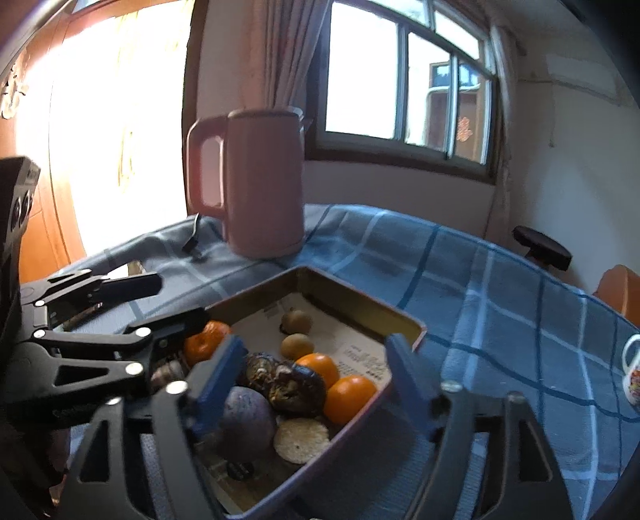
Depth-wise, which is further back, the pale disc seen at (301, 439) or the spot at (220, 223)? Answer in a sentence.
Of the pale disc seen at (301, 439) and the spot at (220, 223), the one sitting further away is the spot at (220, 223).
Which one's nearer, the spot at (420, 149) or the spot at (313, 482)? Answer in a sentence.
Between the spot at (420, 149) and the spot at (313, 482), the one more in the foreground is the spot at (313, 482).
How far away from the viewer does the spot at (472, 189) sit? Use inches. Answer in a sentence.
Seen from the camera, the spot at (472, 189) lies at a depth of 63.7 inches.
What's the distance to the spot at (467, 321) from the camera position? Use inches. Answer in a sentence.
The spot at (467, 321) has a depth from the camera of 9.8 inches.
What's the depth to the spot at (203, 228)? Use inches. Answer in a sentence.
The camera sees the spot at (203, 228) at a depth of 16.5 inches.
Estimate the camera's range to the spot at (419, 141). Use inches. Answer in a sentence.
In camera coordinates, the spot at (419, 141) has a depth of 53.6 inches.
